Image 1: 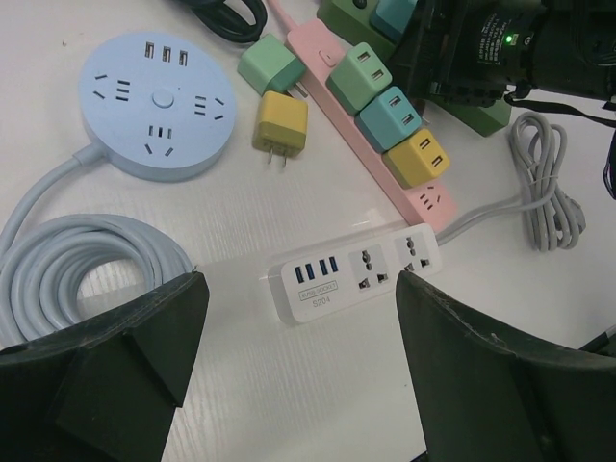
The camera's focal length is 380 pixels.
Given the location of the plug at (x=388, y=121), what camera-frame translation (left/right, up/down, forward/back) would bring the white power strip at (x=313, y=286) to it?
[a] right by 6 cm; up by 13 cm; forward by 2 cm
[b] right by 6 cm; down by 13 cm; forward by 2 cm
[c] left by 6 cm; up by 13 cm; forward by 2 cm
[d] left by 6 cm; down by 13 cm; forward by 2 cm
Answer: a
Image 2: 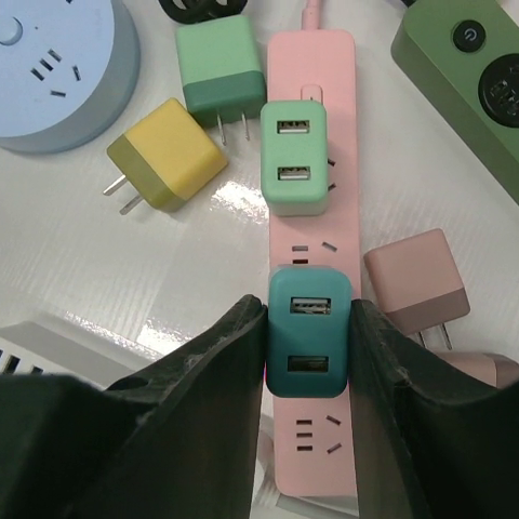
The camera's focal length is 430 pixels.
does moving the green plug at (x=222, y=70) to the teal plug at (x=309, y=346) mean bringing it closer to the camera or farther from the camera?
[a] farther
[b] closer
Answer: b
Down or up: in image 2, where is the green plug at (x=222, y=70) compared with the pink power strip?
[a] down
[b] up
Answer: b
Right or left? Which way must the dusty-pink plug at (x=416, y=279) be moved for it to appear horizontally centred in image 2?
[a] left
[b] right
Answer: a
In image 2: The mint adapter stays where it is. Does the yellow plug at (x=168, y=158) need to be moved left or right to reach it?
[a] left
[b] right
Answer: b
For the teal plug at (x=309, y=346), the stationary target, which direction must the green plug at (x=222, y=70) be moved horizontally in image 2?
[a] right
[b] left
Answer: a
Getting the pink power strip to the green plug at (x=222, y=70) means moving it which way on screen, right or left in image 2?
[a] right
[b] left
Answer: b
